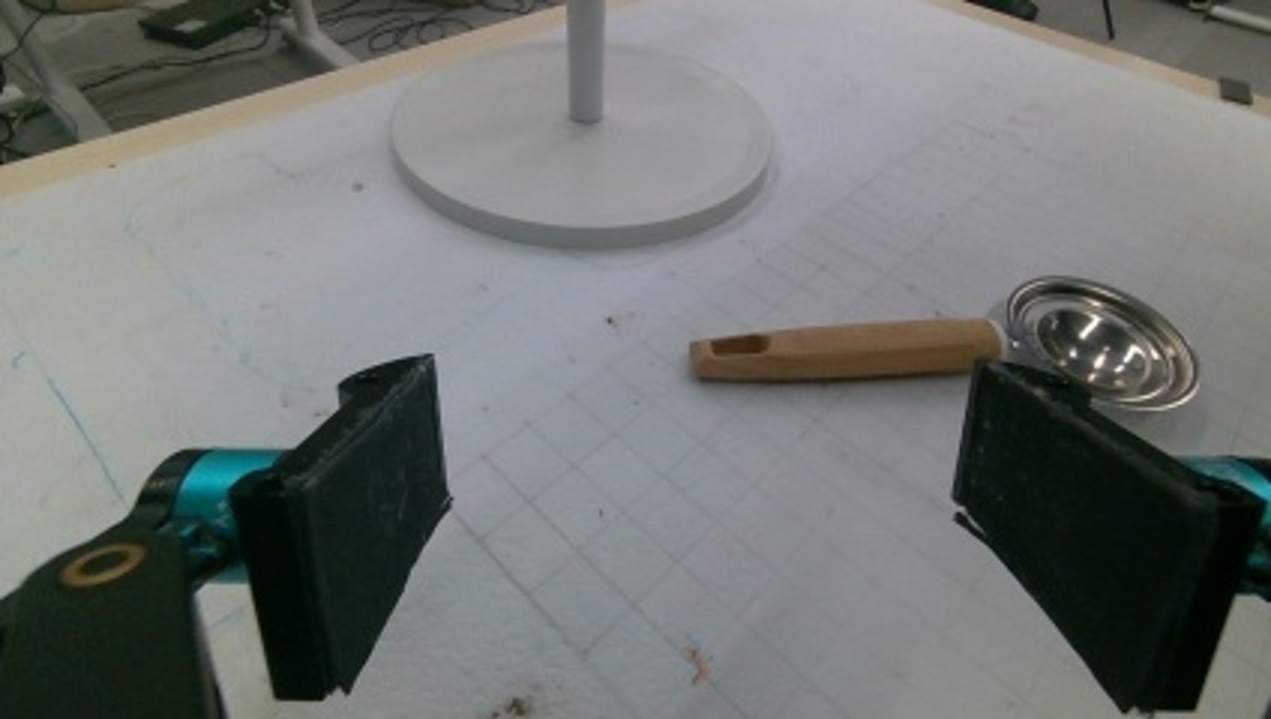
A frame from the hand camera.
Nudging the wooden handle so it sits nearer the image's vertical centre line means moving it which way, left or right?
Answer:
Left
To tow the wooden handle further from the centre of the photo, which side of it should the rope be tied to, right or left?
Answer:
Right
